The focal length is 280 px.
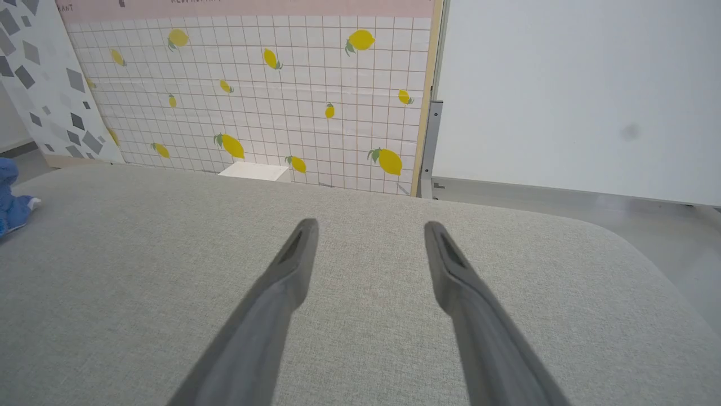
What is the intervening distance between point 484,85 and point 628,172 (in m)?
0.60

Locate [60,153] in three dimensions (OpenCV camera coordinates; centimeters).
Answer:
(-140.4, -22.9, 123.6)

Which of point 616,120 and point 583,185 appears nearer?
point 616,120

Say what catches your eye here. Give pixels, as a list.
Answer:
- garment [6, 195]

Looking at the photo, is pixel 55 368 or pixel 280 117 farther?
pixel 280 117

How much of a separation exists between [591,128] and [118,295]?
122.3 centimetres

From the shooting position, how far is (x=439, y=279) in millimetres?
88

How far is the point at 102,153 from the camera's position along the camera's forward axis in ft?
3.86

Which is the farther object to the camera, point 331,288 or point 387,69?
point 387,69

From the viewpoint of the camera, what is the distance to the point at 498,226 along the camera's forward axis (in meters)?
0.38

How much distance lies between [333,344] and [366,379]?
0.04 metres

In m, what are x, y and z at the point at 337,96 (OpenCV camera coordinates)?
(-0.072, -0.320, 0.843)

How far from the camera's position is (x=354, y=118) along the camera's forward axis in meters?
0.87

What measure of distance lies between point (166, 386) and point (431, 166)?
997 mm

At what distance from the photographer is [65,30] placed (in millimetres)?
896

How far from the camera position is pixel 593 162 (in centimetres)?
94.8

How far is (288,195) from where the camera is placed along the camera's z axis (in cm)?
43.2

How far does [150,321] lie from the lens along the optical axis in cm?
24.0
